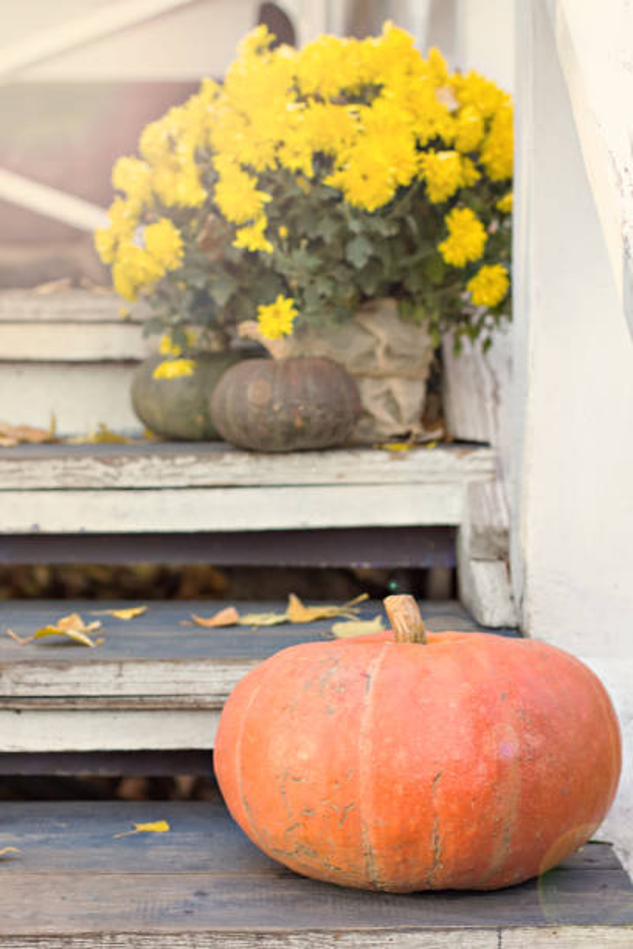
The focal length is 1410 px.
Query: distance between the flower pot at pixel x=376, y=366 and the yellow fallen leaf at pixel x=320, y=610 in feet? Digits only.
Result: 1.2
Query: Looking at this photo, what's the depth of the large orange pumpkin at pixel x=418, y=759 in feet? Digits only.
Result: 3.7
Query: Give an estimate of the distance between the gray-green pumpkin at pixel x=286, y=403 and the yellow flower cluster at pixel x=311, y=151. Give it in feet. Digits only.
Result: 1.0
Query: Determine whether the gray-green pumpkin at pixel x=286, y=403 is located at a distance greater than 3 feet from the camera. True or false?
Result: true
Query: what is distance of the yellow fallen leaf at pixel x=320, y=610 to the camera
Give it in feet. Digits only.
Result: 5.0
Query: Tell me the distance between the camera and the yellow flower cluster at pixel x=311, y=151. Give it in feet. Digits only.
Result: 5.4
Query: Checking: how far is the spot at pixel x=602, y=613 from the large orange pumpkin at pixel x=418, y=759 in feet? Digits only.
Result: 1.2
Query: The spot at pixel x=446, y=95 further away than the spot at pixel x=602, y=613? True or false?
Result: true
